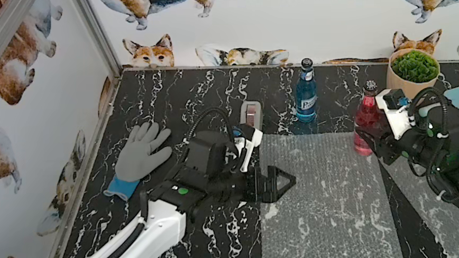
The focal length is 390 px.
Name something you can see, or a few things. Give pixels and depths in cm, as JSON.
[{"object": "blue wine bottle", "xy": [306, 88], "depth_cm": 100.8}, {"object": "grey work glove", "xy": [143, 151], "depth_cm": 103.1}]
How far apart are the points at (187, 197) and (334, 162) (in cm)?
48.9
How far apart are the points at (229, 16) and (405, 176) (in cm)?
66.4
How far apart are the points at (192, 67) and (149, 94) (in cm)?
16.3
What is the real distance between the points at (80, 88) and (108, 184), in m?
0.279
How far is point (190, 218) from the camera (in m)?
0.601
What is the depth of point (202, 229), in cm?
90.8
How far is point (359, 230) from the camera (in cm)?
90.4
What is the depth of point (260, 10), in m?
1.147
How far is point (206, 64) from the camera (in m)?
1.275
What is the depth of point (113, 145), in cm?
106.0
